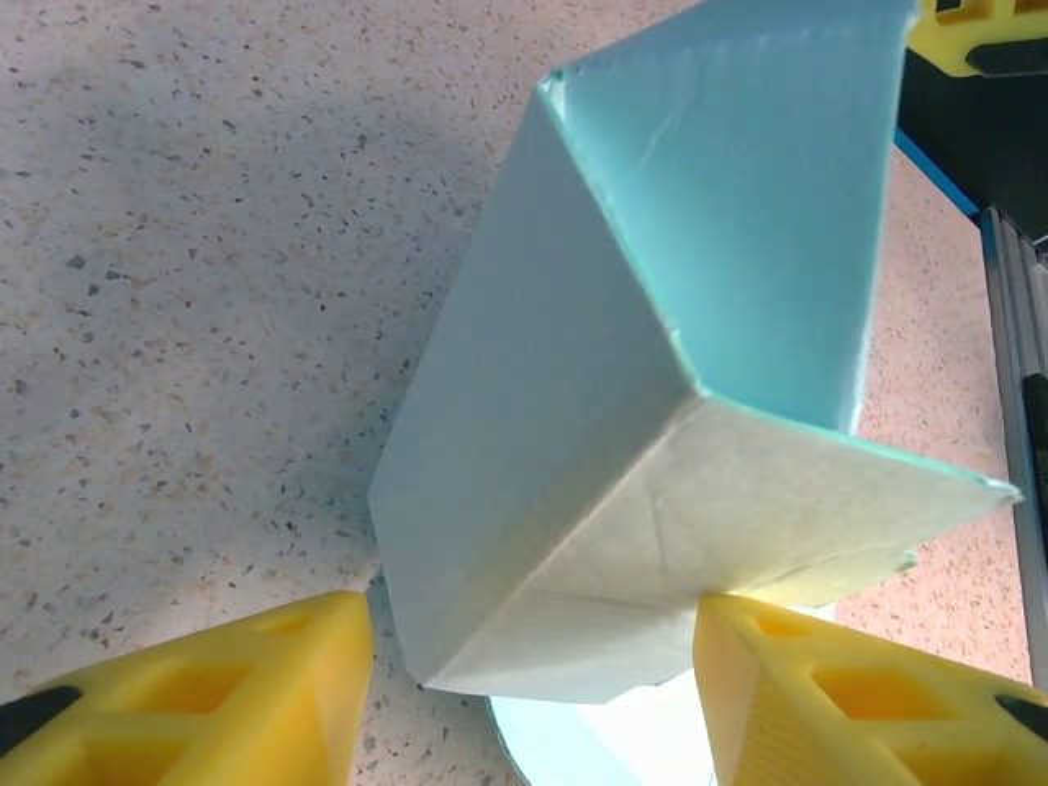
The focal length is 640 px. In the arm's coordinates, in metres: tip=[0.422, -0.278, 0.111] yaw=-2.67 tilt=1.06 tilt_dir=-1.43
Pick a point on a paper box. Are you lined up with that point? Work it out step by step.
Paper box: pixel (559, 442)
Going straight down, the gripper lands at: (532, 626)
Offset right in the image ≈ -0.011 m, after correcting for the viewing angle (in raw pixels, the point is right of the landing spot)
Offset up in the image ≈ 0.017 m
Image right, in the arm's axes = (cos(yaw), sin(yaw)) = (cos(-2.67), sin(-2.67)) = (-0.891, -0.454)
Image up, in the arm's axes = (-sin(yaw), cos(yaw)) = (0.454, -0.891)
Move = offset right × image right + offset up × image up = -0.011 × (-0.891, -0.454) + 0.017 × (0.454, -0.891) = (0.018, -0.010) m
New position = tip + move = (0.422, -0.278) + (0.018, -0.010) = (0.440, -0.288) m
Distance to move = √(0.018² + (-0.010)²) = 0.021 m
Lined up (within 0.02 m)? 0.021 ≥ 0.02, so no
